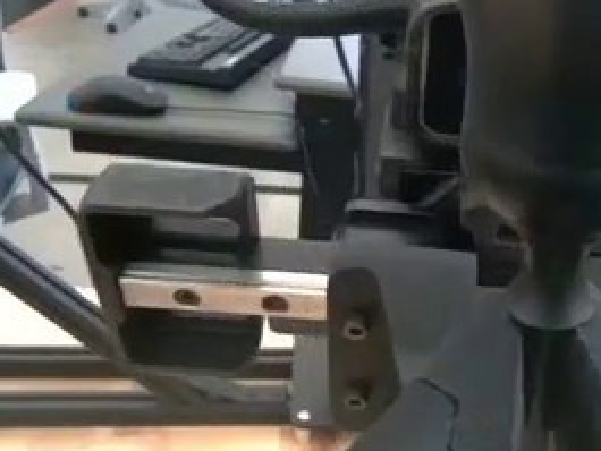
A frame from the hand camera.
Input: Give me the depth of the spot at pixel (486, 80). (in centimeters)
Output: The depth is 8.5 cm.
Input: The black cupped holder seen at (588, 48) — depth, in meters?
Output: The black cupped holder seen at (588, 48) sits about 0.075 m away.
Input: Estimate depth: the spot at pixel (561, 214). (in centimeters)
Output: 8.5 cm, roughly.
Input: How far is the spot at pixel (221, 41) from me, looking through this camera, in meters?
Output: Depth: 1.180 m.
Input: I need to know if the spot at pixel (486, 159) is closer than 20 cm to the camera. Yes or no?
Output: yes
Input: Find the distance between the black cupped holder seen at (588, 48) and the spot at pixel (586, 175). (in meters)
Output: Roughly 0.016 m in a straight line.
